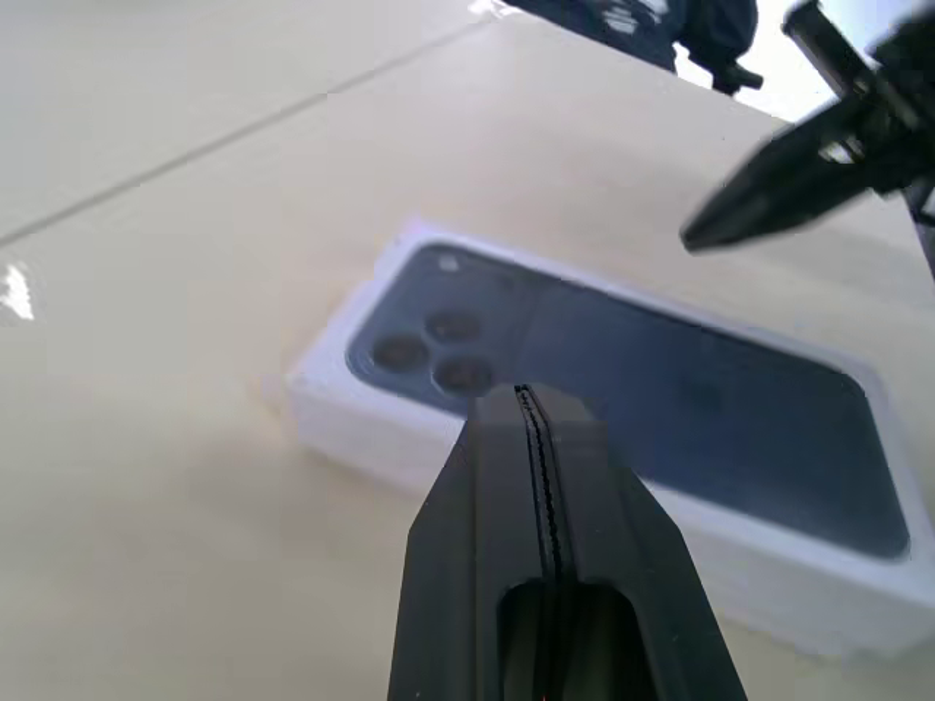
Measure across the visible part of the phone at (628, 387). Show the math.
True span ≈ 15.4 cm
Endpoints: (378, 304), (888, 474)
Apparent span = √((888 - 378)² + (474 - 304)²) = 538 px
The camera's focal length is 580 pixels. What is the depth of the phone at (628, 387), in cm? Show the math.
Distance = focal length × true span / apparent span = 580 × 15.4 / 538 = 16.6 cm
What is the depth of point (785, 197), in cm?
19.3
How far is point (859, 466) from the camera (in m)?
0.159
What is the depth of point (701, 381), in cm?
16.9
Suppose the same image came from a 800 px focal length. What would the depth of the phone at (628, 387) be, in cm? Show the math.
Distance = focal length × true span / apparent span = 800 × 15.4 / 538 = 22.9 cm
